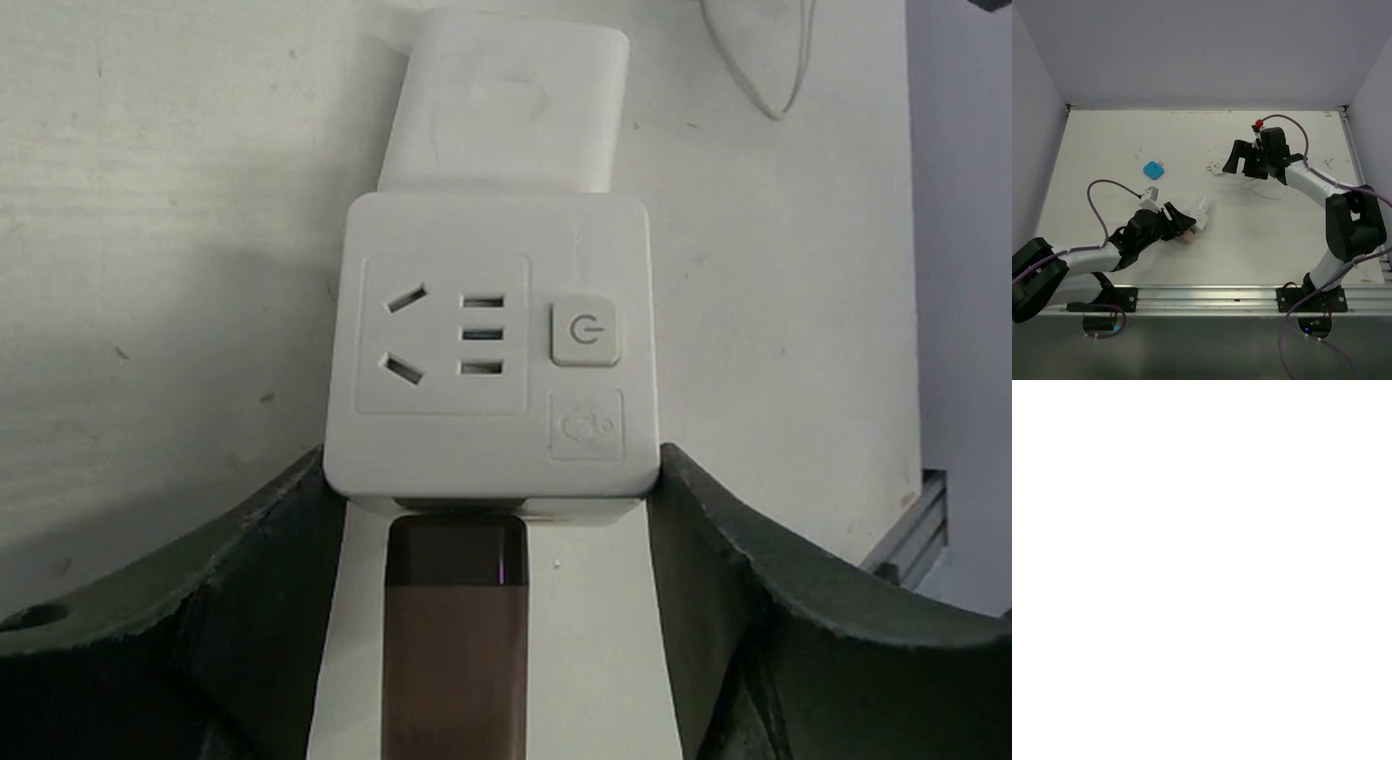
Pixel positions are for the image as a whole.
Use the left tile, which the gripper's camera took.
Prompt: Estimate the distance between the fingertips and the white plug block located at (508, 104). Roughly is fine. Spell it out.
Response: Eight centimetres

Prompt: How far is the white cube socket located at (492, 342) from the end effector fingertips? Roughly is fine. Spell it out.
Response: Three centimetres

